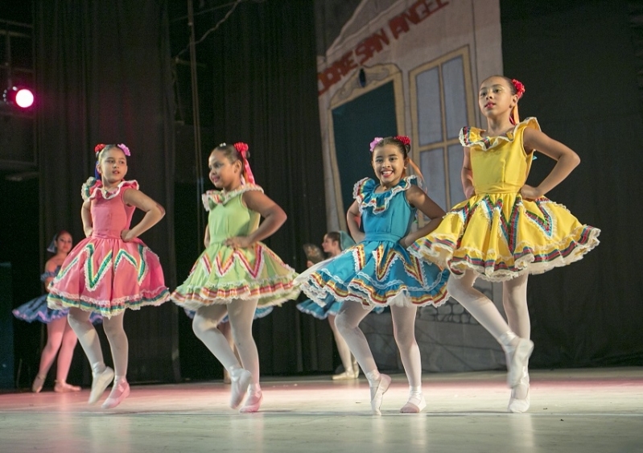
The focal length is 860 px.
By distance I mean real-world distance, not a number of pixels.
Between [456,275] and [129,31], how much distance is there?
497cm

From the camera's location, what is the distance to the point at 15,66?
7266 millimetres

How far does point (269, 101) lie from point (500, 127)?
14.7 ft

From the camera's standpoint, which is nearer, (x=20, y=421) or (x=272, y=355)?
(x=20, y=421)

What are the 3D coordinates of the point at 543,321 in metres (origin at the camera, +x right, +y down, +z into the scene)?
(1.67, 0.72, 6.47)

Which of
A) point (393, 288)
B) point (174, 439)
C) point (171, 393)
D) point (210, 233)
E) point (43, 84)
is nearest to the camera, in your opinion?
point (174, 439)

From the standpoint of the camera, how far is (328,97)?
7742 mm

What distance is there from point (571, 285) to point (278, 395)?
8.41 feet

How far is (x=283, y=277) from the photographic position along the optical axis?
405 centimetres

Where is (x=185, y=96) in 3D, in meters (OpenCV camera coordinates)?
(-1.27, -1.21, 8.04)

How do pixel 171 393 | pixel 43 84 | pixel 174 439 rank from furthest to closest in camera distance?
pixel 43 84, pixel 171 393, pixel 174 439

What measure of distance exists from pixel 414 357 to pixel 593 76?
3578 millimetres

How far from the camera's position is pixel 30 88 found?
23.8ft

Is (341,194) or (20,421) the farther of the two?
(341,194)

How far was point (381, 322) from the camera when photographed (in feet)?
24.4

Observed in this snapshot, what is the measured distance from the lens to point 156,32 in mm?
7520

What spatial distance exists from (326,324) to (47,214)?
262 centimetres

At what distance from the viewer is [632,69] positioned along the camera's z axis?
20.4ft

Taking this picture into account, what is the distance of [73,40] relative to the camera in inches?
286

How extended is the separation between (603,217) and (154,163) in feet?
12.2

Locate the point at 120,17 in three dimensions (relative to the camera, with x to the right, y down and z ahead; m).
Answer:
(-1.74, -1.80, 7.41)

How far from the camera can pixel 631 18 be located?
20.3 ft

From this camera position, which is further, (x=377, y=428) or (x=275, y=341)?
(x=275, y=341)
